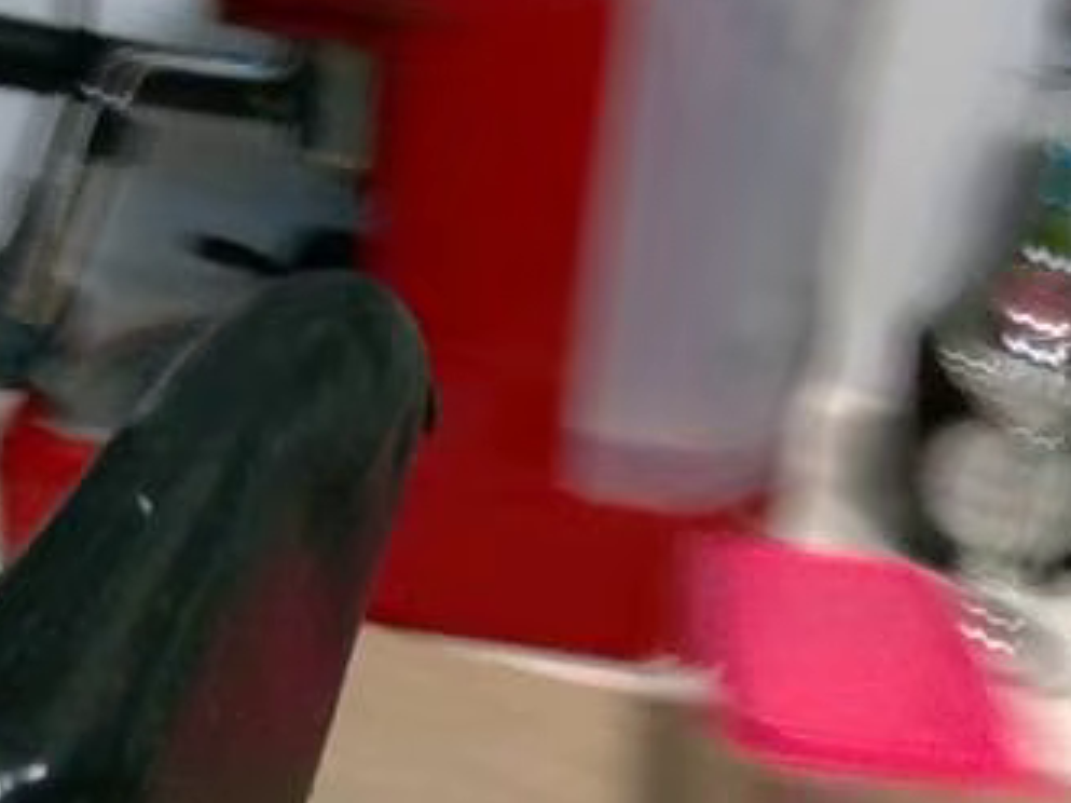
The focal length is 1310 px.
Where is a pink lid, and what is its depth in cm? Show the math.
Location: (849, 675)
Opposite edges: (687, 644), (990, 678)
Span in the image = √((990 - 687)² + (678 - 644)²) = 305 px
Real span ≈ 6.5 cm
Distance from the camera = focal length × real span / span in the image = 1310 × 6.5 / 305 = 27.9 cm
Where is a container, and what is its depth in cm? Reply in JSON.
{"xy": [855, 765], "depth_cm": 24.0}
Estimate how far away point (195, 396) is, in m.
0.074
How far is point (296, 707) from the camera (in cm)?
7.6
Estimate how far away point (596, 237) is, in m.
0.384
